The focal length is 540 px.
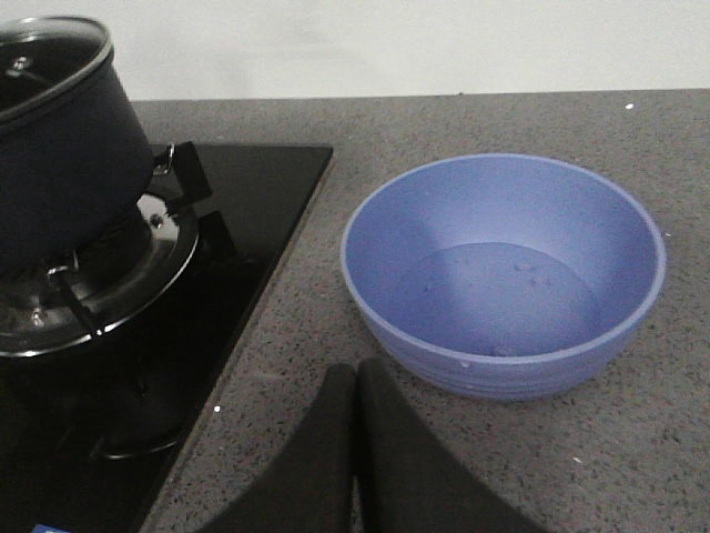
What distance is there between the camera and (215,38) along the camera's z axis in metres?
0.549

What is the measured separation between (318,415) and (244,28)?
0.522 m

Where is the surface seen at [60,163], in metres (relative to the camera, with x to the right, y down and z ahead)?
(-0.158, -0.048, 0.290)

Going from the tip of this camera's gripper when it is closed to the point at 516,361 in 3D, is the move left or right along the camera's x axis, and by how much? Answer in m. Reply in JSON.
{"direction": "right", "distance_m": 0.059}

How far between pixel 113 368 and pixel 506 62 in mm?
419

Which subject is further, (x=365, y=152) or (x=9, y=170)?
(x=365, y=152)

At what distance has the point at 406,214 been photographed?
32.0 cm

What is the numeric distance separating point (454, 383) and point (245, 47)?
44.0cm

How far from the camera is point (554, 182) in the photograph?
0.304 meters

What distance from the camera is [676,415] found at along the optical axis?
25.8 centimetres

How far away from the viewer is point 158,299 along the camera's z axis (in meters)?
0.362

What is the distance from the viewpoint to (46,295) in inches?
13.33

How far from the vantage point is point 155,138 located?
548mm

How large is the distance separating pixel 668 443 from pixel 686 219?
169 mm

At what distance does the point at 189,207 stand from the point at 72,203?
0.385ft

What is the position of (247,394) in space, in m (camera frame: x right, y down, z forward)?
(-0.062, 0.077, 0.301)

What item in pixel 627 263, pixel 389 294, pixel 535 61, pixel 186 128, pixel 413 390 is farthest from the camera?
pixel 186 128

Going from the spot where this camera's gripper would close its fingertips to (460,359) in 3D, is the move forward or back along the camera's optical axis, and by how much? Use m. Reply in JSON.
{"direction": "forward", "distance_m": 0.093}

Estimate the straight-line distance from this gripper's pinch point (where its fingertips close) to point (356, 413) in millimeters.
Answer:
27

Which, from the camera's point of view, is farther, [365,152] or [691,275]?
[365,152]

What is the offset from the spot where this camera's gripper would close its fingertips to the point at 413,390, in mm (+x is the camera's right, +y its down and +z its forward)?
(28, 40, 170)

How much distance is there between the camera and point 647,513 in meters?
0.229

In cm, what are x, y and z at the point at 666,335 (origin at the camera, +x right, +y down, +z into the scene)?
(16.3, 4.3, 29.1)

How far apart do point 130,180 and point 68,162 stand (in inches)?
1.69

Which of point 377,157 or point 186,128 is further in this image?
point 186,128

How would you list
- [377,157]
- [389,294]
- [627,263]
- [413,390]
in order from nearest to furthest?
[627,263]
[413,390]
[389,294]
[377,157]

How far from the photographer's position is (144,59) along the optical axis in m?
0.580
